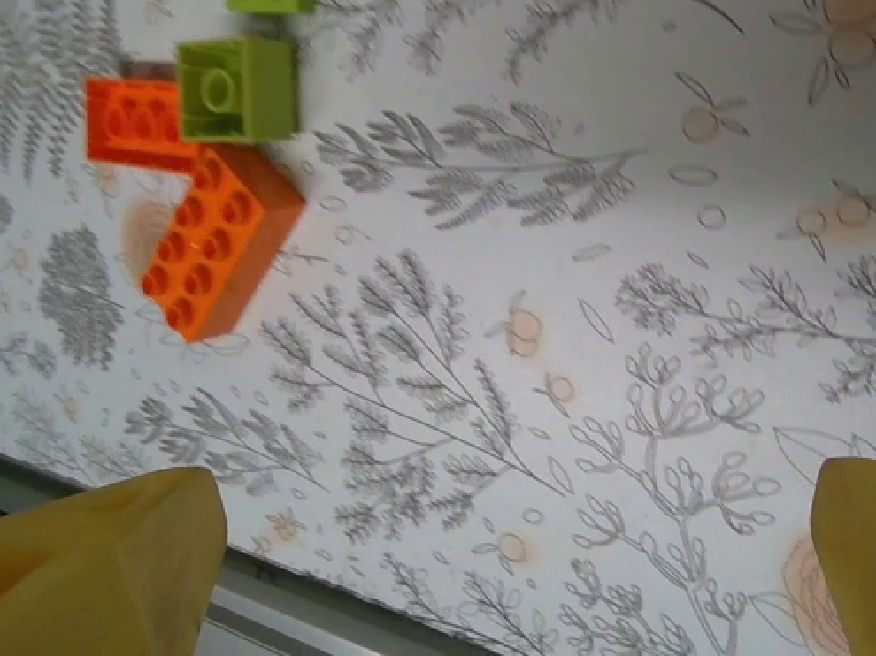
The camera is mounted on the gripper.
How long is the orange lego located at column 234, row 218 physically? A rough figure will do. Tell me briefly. About 7 cm, I think.
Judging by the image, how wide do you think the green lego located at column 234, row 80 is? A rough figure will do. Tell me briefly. About 4 cm, judging by the image.
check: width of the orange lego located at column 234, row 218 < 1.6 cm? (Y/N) N
